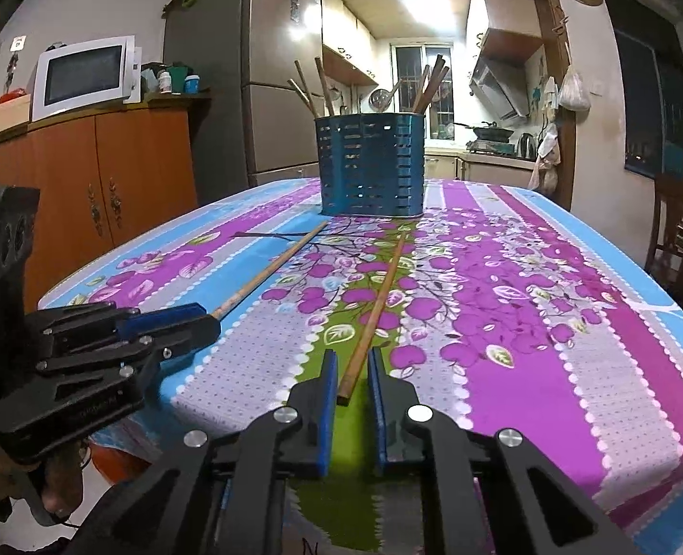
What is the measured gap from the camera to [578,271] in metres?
0.216

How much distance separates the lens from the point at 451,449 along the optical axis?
2.55 inches

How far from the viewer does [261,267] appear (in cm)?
25.9

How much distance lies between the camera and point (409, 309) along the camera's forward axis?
0.183 m

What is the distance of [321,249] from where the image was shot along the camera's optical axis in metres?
0.288

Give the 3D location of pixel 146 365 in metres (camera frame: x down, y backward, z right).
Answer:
(0.039, -0.107, -0.089)

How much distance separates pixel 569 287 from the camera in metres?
0.189

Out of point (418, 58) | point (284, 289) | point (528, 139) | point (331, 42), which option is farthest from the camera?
point (418, 58)

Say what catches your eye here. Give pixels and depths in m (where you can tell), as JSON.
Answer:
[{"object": "chair", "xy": [671, 220]}, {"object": "fridge", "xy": [275, 92], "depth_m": 0.968}, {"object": "blue perforated holder", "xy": [371, 163], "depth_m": 0.356}, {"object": "orange cabinet", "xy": [128, 197], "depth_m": 0.741}, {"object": "microwave", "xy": [85, 77]}]

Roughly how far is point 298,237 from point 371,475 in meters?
0.277

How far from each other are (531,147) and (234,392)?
7.153 ft

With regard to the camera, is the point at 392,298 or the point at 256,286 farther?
the point at 256,286

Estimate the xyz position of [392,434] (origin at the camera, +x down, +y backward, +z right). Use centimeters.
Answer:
(4.7, -7.8, 1.5)

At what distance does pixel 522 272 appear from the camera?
0.722 feet

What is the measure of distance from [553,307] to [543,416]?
104 millimetres

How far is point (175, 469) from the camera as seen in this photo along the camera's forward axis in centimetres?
5.6

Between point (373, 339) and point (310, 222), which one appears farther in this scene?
point (310, 222)

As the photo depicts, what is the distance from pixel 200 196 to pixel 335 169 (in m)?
0.989
